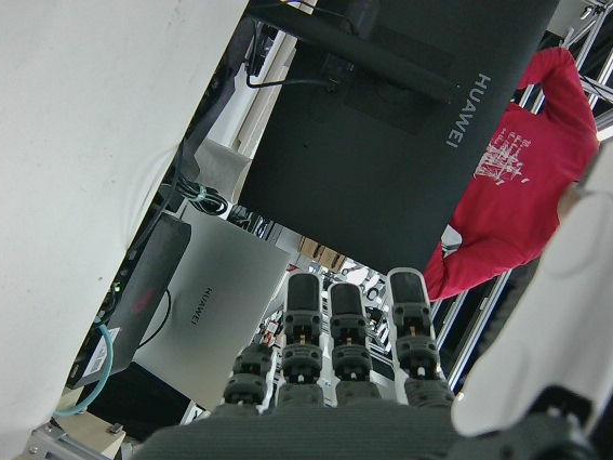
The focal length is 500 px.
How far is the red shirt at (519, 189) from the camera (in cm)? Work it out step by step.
True span ≈ 59.7 cm
Edges: (469, 289), (579, 75)
Span in pixels = √((579 − 469)² + (289 − 75)²) = 241 px
Distance = focal length × true span / span in pixels = 500 × 59.7 / 241 = 123.9 cm
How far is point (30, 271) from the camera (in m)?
0.395
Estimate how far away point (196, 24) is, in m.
0.459
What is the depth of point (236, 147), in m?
1.010
